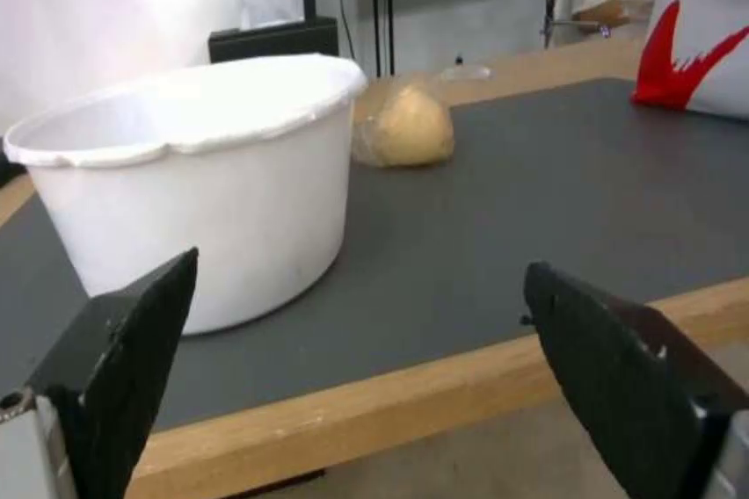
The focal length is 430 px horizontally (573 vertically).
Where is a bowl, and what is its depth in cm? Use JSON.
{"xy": [204, 187], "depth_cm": 22.0}
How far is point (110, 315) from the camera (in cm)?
9.5
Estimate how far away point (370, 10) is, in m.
2.78
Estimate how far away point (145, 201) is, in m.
0.22
